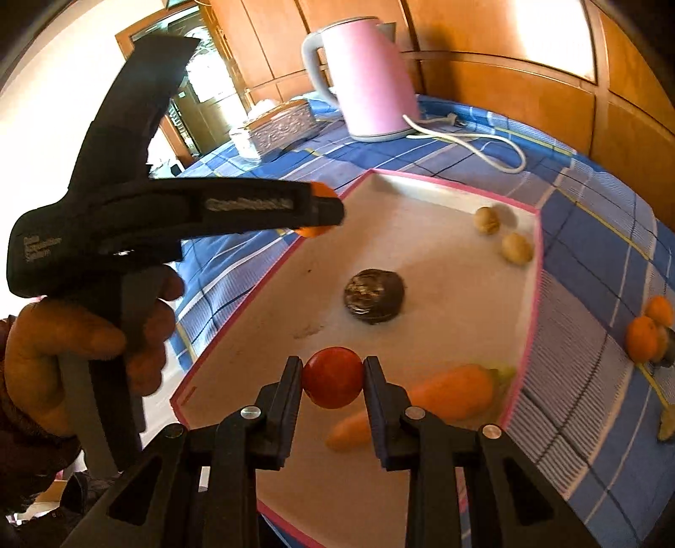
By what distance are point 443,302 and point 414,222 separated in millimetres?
94

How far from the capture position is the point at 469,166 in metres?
0.284

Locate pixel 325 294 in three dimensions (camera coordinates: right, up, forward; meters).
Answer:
(-0.005, -0.001, 0.209)

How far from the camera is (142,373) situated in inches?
3.41

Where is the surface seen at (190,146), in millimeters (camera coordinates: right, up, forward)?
(-2148, 2236, 3063)

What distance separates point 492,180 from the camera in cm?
25.5

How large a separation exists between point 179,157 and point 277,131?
227.7cm

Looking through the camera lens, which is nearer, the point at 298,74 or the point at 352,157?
the point at 352,157

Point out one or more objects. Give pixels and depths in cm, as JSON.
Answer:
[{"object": "dark round fruit", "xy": [373, 296], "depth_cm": 16.9}, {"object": "orange carrot", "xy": [447, 392], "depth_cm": 11.6}, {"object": "small red tomato", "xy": [333, 376], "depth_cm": 10.1}]

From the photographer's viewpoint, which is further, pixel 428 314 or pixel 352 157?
pixel 352 157

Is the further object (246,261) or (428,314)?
(246,261)

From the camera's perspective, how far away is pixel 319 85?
1.276 ft

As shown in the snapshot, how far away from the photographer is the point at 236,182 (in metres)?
0.070

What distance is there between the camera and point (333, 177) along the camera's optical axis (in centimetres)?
34.0

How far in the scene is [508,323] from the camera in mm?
153

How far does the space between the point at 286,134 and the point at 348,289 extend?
453 mm

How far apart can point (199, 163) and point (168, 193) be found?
0.900m

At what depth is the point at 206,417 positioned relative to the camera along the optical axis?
0.166 meters
